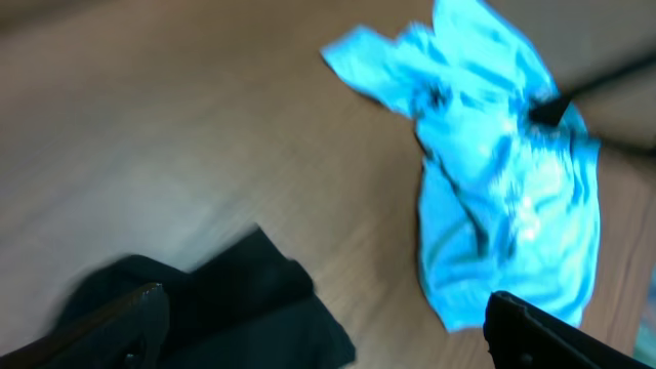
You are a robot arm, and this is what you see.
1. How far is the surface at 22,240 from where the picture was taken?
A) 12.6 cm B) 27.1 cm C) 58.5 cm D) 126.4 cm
B
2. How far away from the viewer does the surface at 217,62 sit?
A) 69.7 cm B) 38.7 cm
B
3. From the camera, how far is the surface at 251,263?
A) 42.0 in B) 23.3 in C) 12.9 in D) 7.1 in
C
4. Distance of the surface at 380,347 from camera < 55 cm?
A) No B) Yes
B
